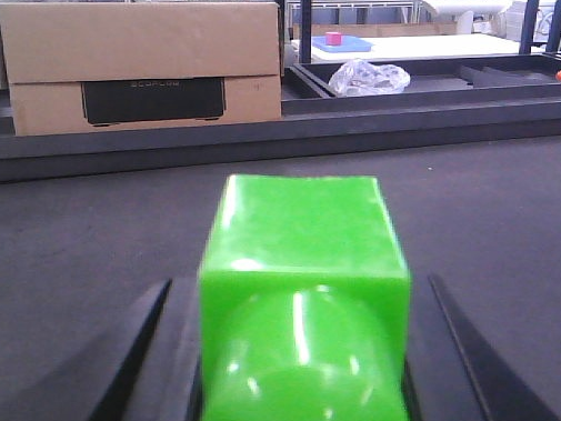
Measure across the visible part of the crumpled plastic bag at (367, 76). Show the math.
Real size ≈ 26.4 cm
Opposite edges: (330, 79), (408, 74)
Size in pixels = √((408 - 330)² + (79 - 74)²) = 78 px
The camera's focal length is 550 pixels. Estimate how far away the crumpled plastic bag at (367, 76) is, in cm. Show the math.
Distance = focal length · real size / size in pixels = 550 · 26.4 / 78 = 186.2 cm
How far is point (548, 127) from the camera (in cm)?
115.9
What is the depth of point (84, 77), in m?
0.91
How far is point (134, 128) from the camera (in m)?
0.96
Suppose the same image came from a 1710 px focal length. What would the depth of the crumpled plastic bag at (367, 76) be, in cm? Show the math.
Distance = focal length · real size / size in pixels = 1710 · 26.4 / 78 = 578.8 cm
